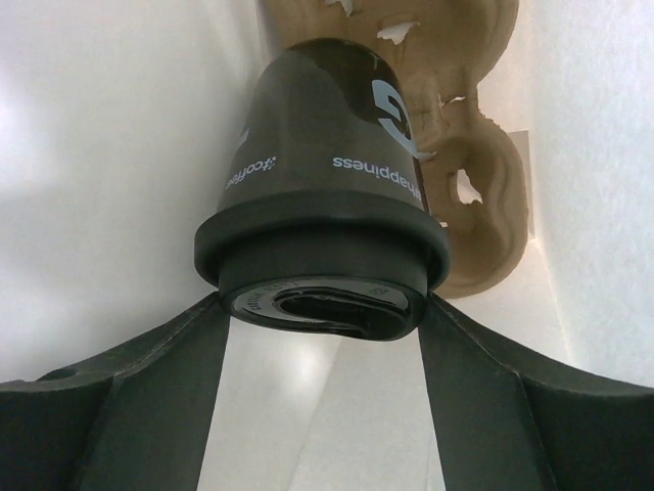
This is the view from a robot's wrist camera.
The range from the camera to the spot at (515, 197) is 24.6 centimeters.
The 3D distance between the spot at (242, 231) and the spot at (465, 89) comes to 16.5 centimeters.
Between the spot at (101, 168) and the spot at (465, 89), the one closer to the camera is the spot at (101, 168).
The spot at (85, 70) sits 17.0 centimeters from the camera.
In camera coordinates, the spot at (373, 234) has a depth of 11.3 centimeters.
